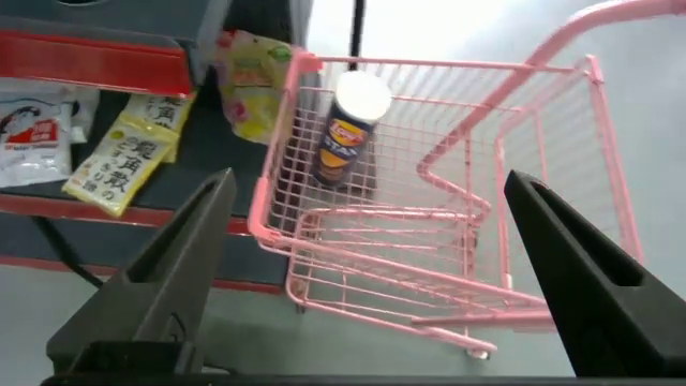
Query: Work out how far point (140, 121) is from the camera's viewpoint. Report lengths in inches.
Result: around 27.5 inches
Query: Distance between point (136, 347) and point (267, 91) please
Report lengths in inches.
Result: around 24.0 inches
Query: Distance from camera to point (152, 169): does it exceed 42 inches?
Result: no
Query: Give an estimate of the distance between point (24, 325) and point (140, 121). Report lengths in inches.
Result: around 31.1 inches
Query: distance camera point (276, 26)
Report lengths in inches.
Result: around 23.4 inches
